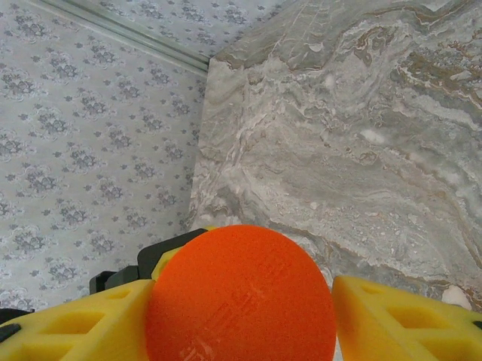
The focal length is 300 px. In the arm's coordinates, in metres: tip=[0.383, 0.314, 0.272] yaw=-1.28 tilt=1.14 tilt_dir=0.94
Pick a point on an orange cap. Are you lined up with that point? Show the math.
Orange cap: pixel (242, 295)
Going straight down, the gripper lands at: (245, 292)
Gap right in the picture ≈ 0.014 m
Gap up in the picture ≈ -0.001 m
Picture right, in the arm's axes = (cos(yaw), sin(yaw)) = (cos(-1.28), sin(-1.28)) = (0.287, -0.958)
Picture up, in the arm's axes = (-sin(yaw), cos(yaw)) = (0.958, 0.287)
Move = gap right * picture right + gap up * picture up = 0.014 * (0.287, -0.958) + (-0.001) * (0.958, 0.287) = (0.003, -0.014) m
Goal = tip + move = (0.383, 0.314) + (0.003, -0.014) = (0.386, 0.300) m
Distance to move = sqrt(0.003^2 + (-0.014)^2) = 0.014 m
Lined up (within 0.02 m)? 0.014 < 0.02, so yes
